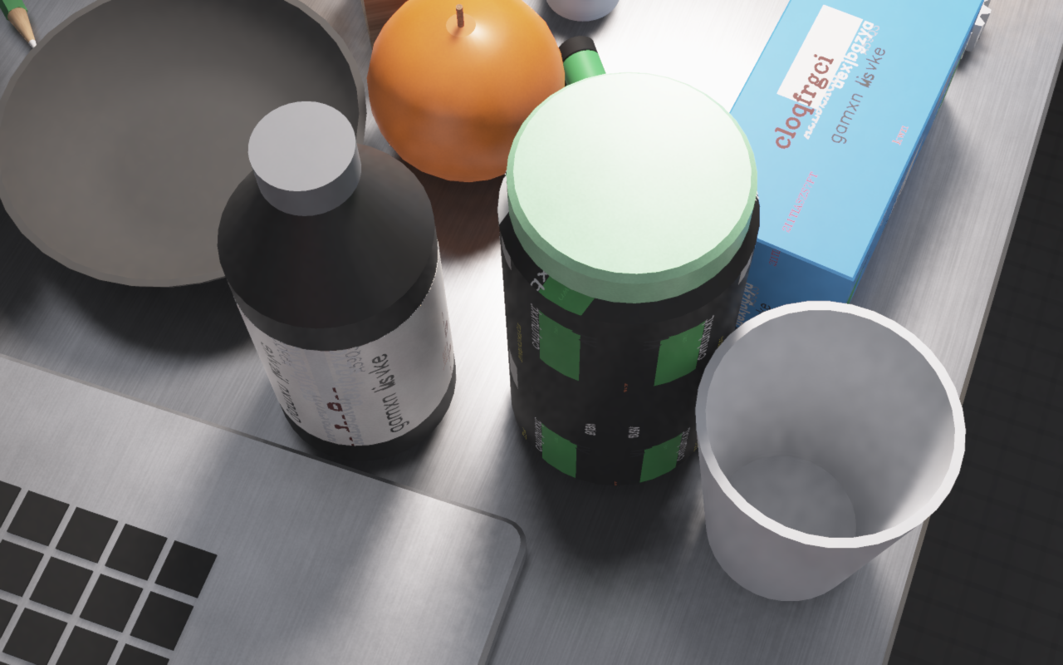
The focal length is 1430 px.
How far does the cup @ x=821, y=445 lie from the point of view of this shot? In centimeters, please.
50.0 cm

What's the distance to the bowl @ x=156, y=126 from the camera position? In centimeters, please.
58.2 cm

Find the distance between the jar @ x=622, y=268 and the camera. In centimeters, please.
38.0 cm

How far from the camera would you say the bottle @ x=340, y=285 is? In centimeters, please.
41.8 cm

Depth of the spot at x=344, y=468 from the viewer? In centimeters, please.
50.6 cm

